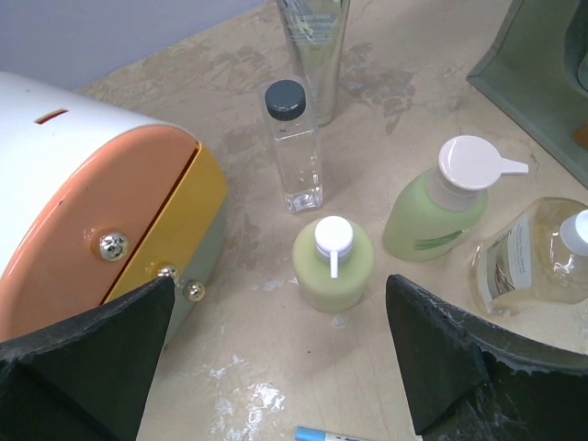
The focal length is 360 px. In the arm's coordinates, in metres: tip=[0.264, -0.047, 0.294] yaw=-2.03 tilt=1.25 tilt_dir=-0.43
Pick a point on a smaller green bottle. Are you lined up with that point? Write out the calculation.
Smaller green bottle: pixel (333, 253)
Going straight down, the gripper lands at: (312, 344)
Error right in the picture ≈ 0.026 m
Error up in the picture ≈ 0.052 m
Picture right, in the arm's axes = (cos(yaw), sin(yaw)) = (cos(-2.03), sin(-2.03)) = (-0.443, -0.896)
Picture up, in the arm's axes = (-sin(yaw), cos(yaw)) = (0.896, -0.443)
Move = error right × picture right + error up × picture up = 0.026 × (-0.443, -0.896) + 0.052 × (0.896, -0.443) = (0.035, -0.046) m
Goal = tip + move = (0.264, -0.047) + (0.035, -0.046) = (0.299, -0.093) m
Length of the move = √(0.035² + (-0.046)²) = 0.058 m
Lined up (within 0.02 m)? 0.058 ≥ 0.02, so no
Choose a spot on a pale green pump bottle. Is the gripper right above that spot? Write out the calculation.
Pale green pump bottle: pixel (444, 202)
Going straight down, the gripper lands at: (312, 344)
Error right in the picture ≈ 0.120 m
Error up in the picture ≈ 0.098 m
Picture right, in the arm's axes = (cos(yaw), sin(yaw)) = (cos(-2.03), sin(-2.03)) = (-0.443, -0.896)
Picture up, in the arm's axes = (-sin(yaw), cos(yaw)) = (0.896, -0.443)
Move = error right × picture right + error up × picture up = 0.120 × (-0.443, -0.896) + 0.098 × (0.896, -0.443) = (0.035, -0.151) m
Goal = tip + move = (0.264, -0.047) + (0.035, -0.151) = (0.299, -0.198) m
Length of the move = √(0.035² + (-0.151)²) = 0.155 m
Lined up (within 0.02 m)? 0.155 ≥ 0.02, so no
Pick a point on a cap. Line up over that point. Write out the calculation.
Cap: pixel (285, 96)
Going straight down, the gripper lands at: (312, 344)
Error right in the picture ≈ -0.010 m
Error up in the picture ≈ 0.190 m
Picture right, in the arm's axes = (cos(yaw), sin(yaw)) = (cos(-2.03), sin(-2.03)) = (-0.443, -0.896)
Picture up, in the arm's axes = (-sin(yaw), cos(yaw)) = (0.896, -0.443)
Move = error right × picture right + error up × picture up = -0.010 × (-0.443, -0.896) + 0.190 × (0.896, -0.443) = (0.175, -0.075) m
Goal = tip + move = (0.264, -0.047) + (0.175, -0.075) = (0.439, -0.122) m
Length of the move = √(0.175² + (-0.075)²) = 0.190 m
Lined up before the move (within 0.02 m)? 0.190 ≥ 0.02, so no
